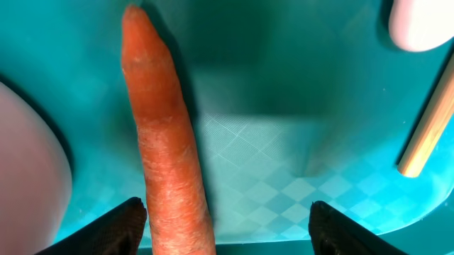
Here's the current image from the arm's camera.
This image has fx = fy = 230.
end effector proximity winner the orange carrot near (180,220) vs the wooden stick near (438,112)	orange carrot
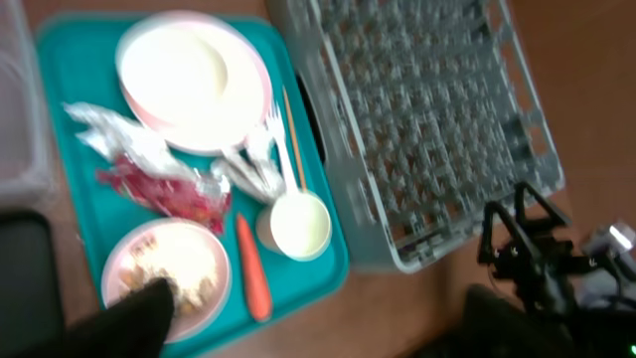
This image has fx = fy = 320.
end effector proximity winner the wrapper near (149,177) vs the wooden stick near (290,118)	wrapper
